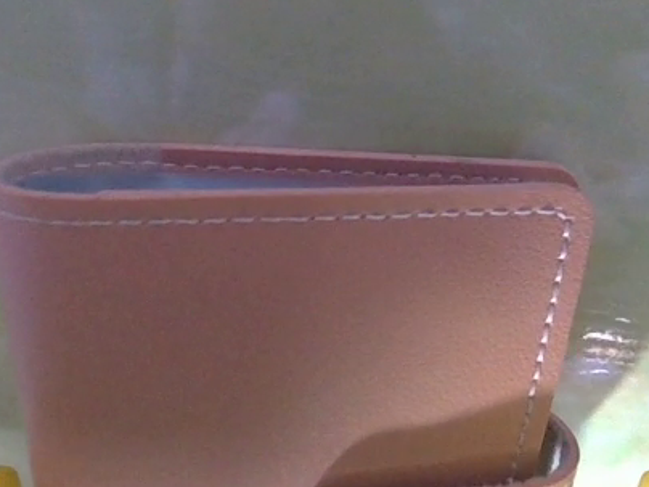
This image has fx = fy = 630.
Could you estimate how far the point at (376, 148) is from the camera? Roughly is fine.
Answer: 90 mm
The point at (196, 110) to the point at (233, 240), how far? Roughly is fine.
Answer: 28 mm
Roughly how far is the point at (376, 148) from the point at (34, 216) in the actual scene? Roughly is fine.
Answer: 46 mm
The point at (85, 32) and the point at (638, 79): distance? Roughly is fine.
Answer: 75 mm
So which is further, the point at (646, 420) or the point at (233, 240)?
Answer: the point at (646, 420)
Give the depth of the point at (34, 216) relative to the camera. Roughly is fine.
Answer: 63 mm
